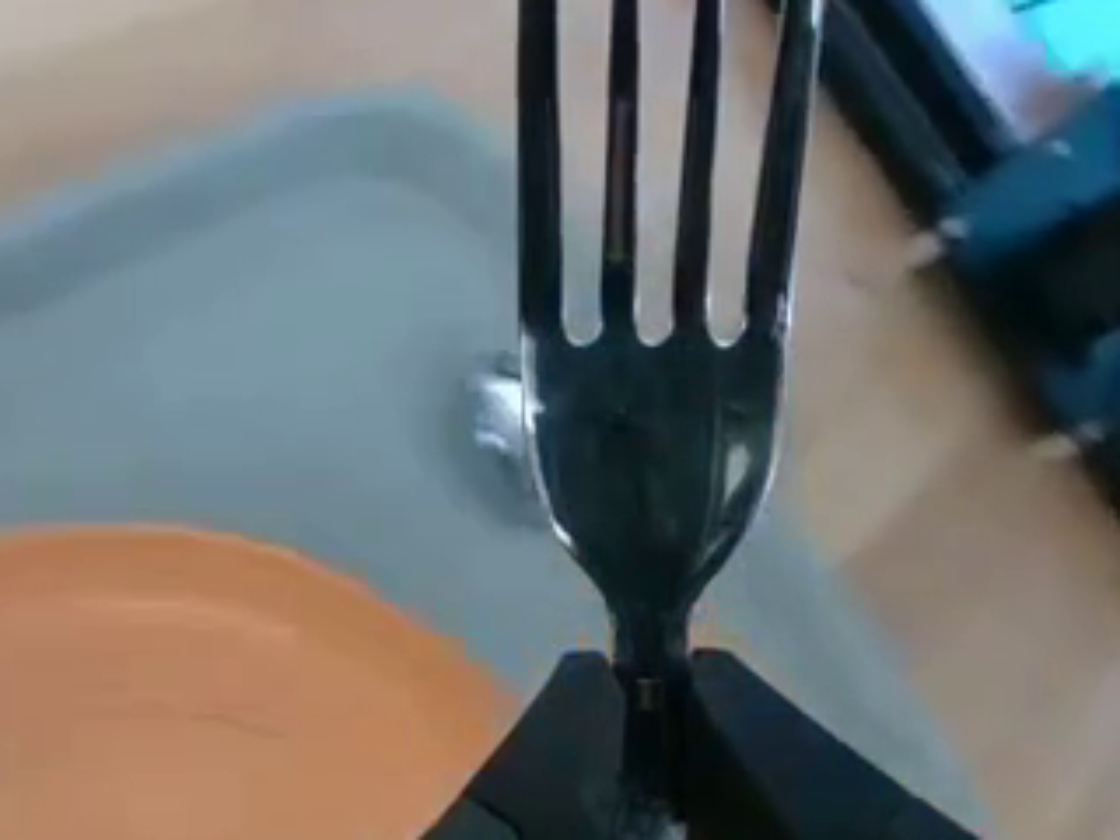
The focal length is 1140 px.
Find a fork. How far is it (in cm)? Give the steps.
Position in the image: (649, 411)
Opposite edges: (523, 370), (782, 379)
Size in pixels = √((782 − 523)² + (379 − 370)²) = 259 px
Actual size ≈ 2.4 cm
Depth = focal length × actual size ÷ size in pixels = 1140 × 2.4 ÷ 259 = 10.6 cm
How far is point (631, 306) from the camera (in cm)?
10.4
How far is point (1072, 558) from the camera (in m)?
0.47
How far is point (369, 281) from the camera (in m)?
0.36
